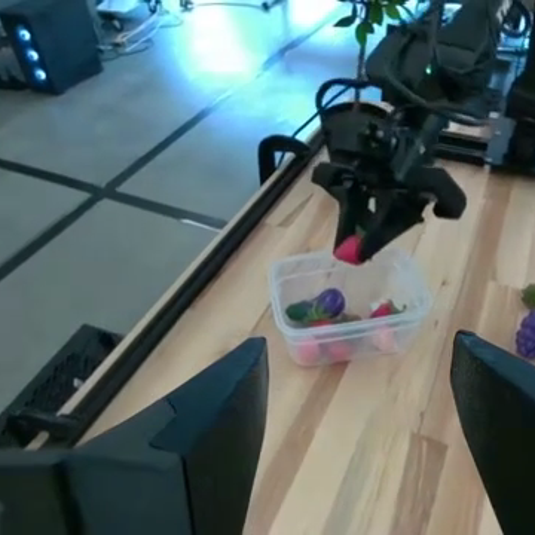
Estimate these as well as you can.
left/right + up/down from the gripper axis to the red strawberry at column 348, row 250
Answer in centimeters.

right by 2.7 cm / down by 9.9 cm

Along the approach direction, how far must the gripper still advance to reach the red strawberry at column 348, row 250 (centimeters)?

around 39.7 cm

